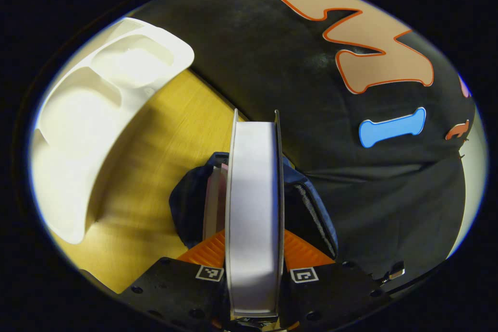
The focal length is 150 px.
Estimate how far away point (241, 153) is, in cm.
11.6
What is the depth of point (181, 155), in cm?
28.8
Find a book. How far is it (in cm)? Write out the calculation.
Location: (254, 205)
Edge pixels: (225, 217), (283, 218)
Span in the image = sqrt((283 - 225)^2 + (218 - 217)^2) = 58 px
Actual span ≈ 4.0 cm
Distance = focal length * actual span / span in the image = 150 * 4.0 / 58 = 10.3 cm
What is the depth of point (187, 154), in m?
0.300
